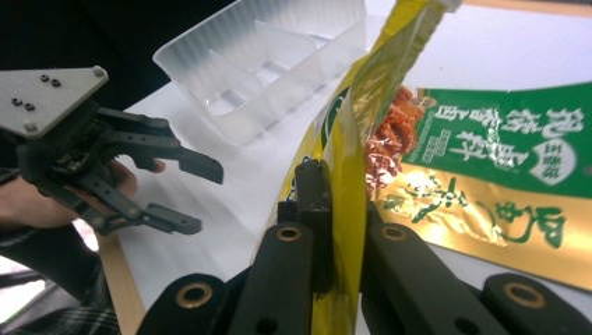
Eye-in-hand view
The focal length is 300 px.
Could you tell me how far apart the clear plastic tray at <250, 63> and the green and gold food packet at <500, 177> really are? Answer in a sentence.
From the clear plastic tray at <250, 63> to the green and gold food packet at <500, 177> it is 34 cm.
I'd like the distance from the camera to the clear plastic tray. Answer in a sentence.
From the viewpoint of this photo, the clear plastic tray is 43 cm away.
